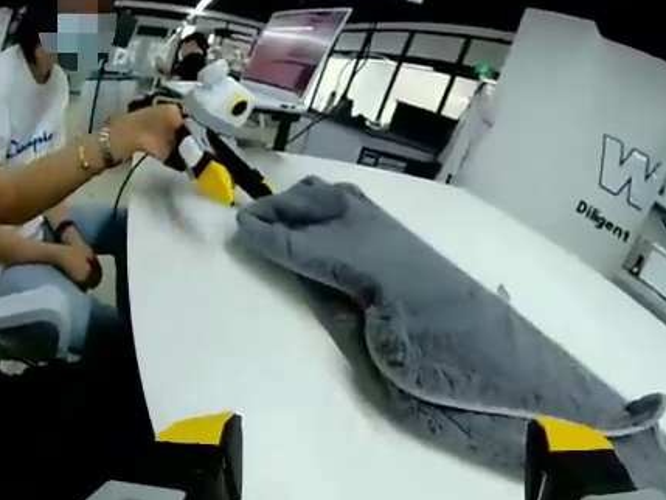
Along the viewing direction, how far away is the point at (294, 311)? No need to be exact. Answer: approx. 26 cm
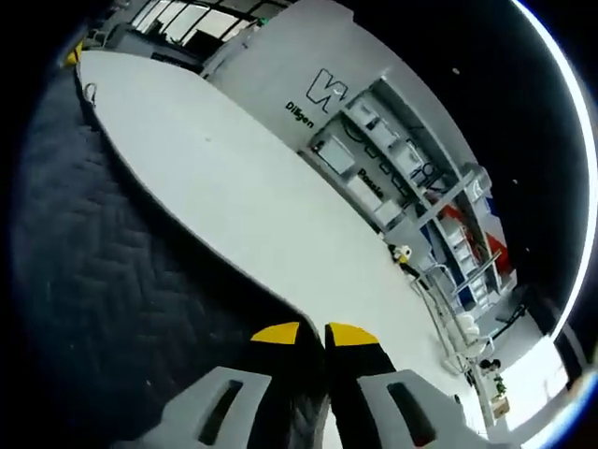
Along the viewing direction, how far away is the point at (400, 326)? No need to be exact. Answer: approx. 37 cm
